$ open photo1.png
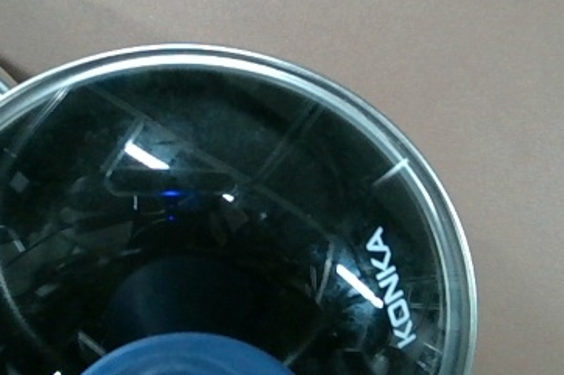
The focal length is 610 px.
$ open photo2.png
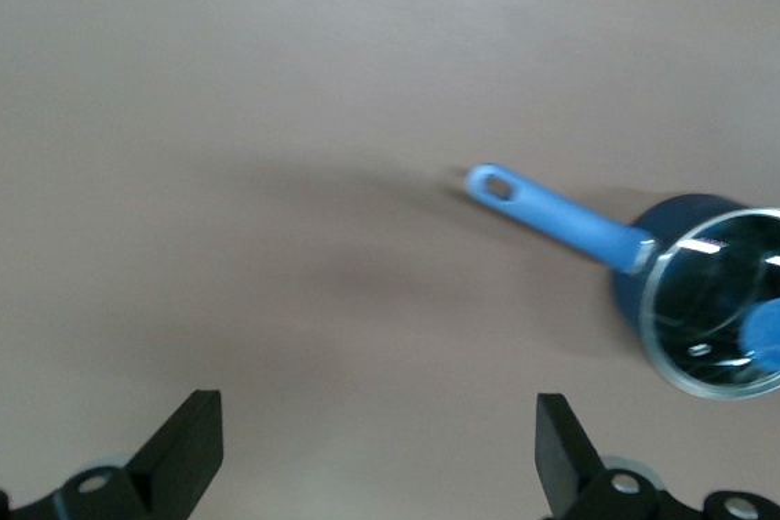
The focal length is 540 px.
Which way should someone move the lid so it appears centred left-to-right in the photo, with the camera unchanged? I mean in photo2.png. Left.
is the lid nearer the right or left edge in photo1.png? Left.
